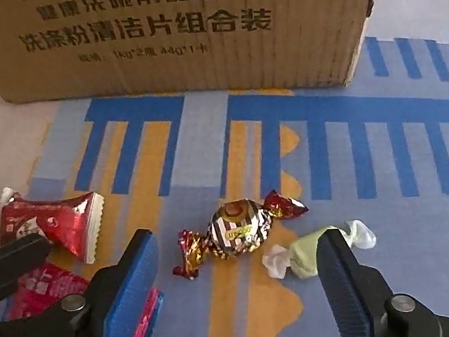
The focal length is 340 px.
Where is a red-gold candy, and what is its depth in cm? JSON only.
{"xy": [239, 226], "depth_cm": 13.7}
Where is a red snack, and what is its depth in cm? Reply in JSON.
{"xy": [69, 223], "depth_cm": 14.3}
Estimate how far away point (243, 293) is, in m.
0.137
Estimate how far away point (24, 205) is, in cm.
14.5
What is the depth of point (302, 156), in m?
0.170
